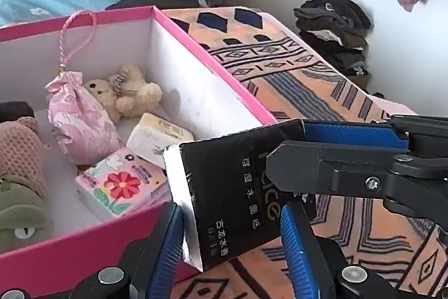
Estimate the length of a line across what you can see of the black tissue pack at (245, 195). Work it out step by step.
Real size ≈ 4.5 cm
Edge pixels: (231, 134), (257, 246)
Size in the image = √((257 - 231)² + (246 - 134)²) = 115 px
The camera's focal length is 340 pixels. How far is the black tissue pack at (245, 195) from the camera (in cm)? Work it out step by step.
Depth = focal length × real size / size in the image = 340 × 4.5 / 115 = 13.3 cm
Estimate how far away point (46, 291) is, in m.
0.144
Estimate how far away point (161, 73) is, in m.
0.359
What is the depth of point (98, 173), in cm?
25.5
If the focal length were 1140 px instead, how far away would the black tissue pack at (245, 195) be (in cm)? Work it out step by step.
Depth = focal length × real size / size in the image = 1140 × 4.5 / 115 = 44.6 cm
